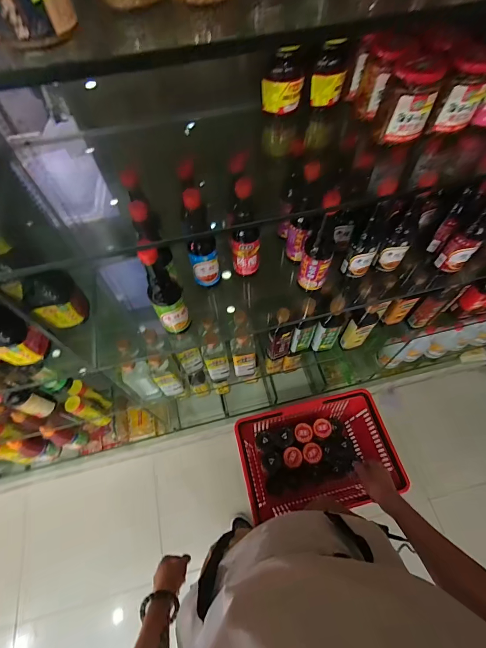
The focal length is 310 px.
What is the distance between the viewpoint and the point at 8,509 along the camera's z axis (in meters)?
1.710

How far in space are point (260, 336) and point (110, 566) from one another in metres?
1.268

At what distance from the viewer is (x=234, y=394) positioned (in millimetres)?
1494

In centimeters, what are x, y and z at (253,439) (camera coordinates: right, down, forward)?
(3.7, 40.1, 108.3)

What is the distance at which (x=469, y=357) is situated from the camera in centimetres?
148.9

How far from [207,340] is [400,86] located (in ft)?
2.008

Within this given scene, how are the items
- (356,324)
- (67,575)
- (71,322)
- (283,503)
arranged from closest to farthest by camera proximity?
(71,322)
(356,324)
(283,503)
(67,575)

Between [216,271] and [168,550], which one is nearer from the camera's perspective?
[216,271]

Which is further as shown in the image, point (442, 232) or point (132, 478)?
point (132, 478)

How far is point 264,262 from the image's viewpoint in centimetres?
103.3

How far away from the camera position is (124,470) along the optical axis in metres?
1.558

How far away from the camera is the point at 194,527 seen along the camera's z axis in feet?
4.887

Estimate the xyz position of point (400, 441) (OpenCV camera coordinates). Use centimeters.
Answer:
(85.3, 63.8, 168.6)

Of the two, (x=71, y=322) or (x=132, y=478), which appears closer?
(x=71, y=322)

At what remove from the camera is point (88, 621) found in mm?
1338

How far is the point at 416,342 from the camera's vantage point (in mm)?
1253

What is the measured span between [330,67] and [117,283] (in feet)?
2.380

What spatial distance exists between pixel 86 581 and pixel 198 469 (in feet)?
2.167

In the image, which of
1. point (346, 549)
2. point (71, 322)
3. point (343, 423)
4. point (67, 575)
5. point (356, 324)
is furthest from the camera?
point (67, 575)

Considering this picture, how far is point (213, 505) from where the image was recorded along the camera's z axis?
154.6 centimetres

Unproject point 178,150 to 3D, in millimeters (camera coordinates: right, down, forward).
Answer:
(-168, -451, 810)

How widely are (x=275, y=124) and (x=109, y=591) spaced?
186.0 cm

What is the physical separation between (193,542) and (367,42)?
1806 millimetres
